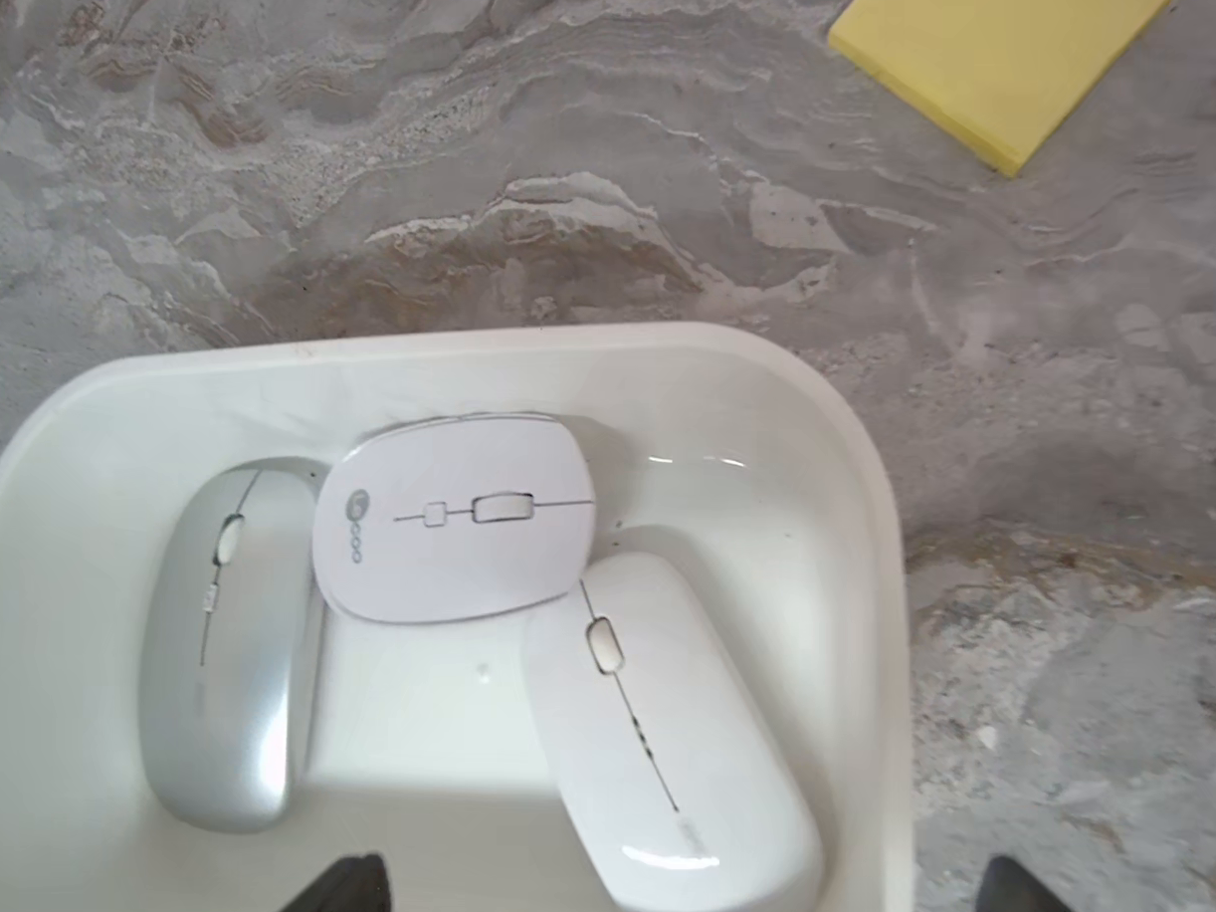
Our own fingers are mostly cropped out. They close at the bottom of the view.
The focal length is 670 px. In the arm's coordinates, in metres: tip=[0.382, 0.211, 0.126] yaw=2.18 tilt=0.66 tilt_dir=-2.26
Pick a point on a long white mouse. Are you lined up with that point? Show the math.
Long white mouse: pixel (675, 760)
Where the gripper would land, going straight down: (748, 772)
Gap right in the image ≈ -0.020 m
Gap up in the image ≈ 0.002 m
Image right, in the arm's axes = (cos(yaw), sin(yaw)) = (cos(2.18), sin(2.18)) = (-0.572, 0.820)
Image up, in the arm's axes = (-sin(yaw), cos(yaw)) = (-0.820, -0.572)
Move = gap right × image right + gap up × image up = -0.020 × (-0.572, 0.820) + 0.002 × (-0.820, -0.572) = (0.010, -0.018) m
New position = tip + move = (0.382, 0.211) + (0.010, -0.018) = (0.392, 0.193) m
Length of the move = √(0.010² + (-0.018)²) = 0.021 m
Lined up (within 0.02 m)? 0.021 ≥ 0.02, so no
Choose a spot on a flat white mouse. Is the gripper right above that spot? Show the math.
Flat white mouse: pixel (456, 521)
Where the gripper would land, going straight down: (748, 772)
Gap right in the image ≈ -0.085 m
Gap up in the image ≈ 0.063 m
Image right, in the arm's axes = (cos(yaw), sin(yaw)) = (cos(2.18), sin(2.18)) = (-0.572, 0.820)
Image up, in the arm's axes = (-sin(yaw), cos(yaw)) = (-0.820, -0.572)
Move = gap right × image right + gap up × image up = -0.085 × (-0.572, 0.820) + 0.063 × (-0.820, -0.572) = (-0.003, -0.106) m
New position = tip + move = (0.382, 0.211) + (-0.003, -0.106) = (0.379, 0.105) m
Length of the move = √((-0.003)² + (-0.106)²) = 0.106 m
Lined up (within 0.02 m)? 0.106 ≥ 0.02, so no
